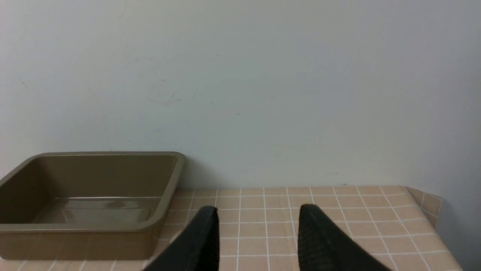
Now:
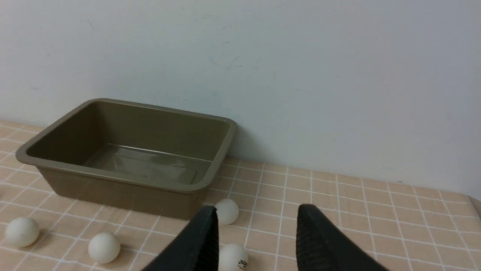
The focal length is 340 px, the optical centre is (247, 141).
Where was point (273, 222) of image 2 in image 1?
[231, 244]
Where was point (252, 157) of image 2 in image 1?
[204, 186]
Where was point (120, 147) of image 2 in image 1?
[69, 200]
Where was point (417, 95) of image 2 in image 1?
[341, 103]
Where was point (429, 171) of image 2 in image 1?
[367, 170]
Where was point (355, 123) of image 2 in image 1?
[294, 137]
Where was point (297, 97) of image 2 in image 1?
[237, 121]
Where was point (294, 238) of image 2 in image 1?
[252, 255]
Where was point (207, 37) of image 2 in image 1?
[141, 78]
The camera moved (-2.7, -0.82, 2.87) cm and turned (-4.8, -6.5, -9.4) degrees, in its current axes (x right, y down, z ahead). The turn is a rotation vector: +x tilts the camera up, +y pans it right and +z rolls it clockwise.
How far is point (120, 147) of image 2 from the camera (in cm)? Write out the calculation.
Same point in image 1: (69, 200)
Lens distortion: small
Without the rotation = (69, 200) rotated by (4.8, 6.5, 9.4) degrees = (112, 144)
Parallax in x = 112 − 120 = -8 px, too small to triangulate
Depth by eye ≈ 70.0 cm
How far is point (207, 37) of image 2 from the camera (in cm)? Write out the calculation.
Same point in image 1: (141, 78)
Lens distortion: small
Without the rotation = (141, 78) rotated by (4.8, 6.5, 9.4) degrees = (194, 37)
Parallax in x = 194 − 207 = -13 px
Pixels from centre = 194 − 247 = -53 px
Depth = (focal length × move right − pixels from centre × move ahead) / parallax = (340 × (-2.7) − (-53) × 2.87) / (-13) = (-918 − (-152.11)) / (-13) = -765.89 / (-13) = 58.9 cm
